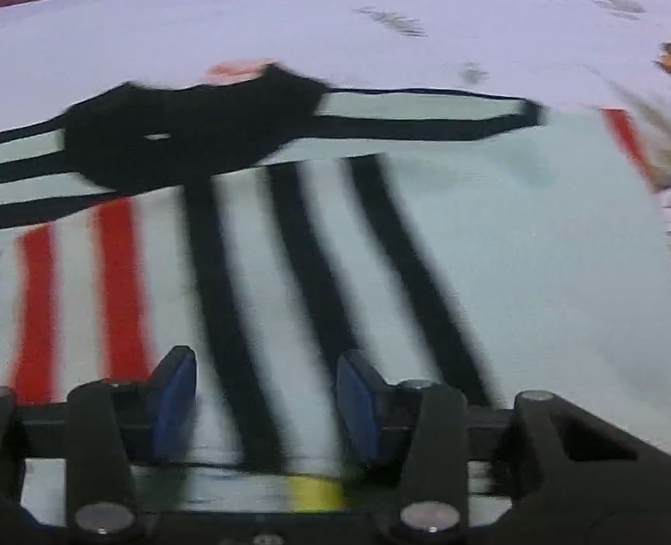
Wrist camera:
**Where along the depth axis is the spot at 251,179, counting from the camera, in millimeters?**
252

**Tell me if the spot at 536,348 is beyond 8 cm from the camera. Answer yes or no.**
yes

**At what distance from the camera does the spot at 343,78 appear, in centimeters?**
33.2

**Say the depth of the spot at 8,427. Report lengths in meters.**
0.073

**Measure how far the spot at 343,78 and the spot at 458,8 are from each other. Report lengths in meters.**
0.147

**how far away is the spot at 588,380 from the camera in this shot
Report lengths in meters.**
0.181

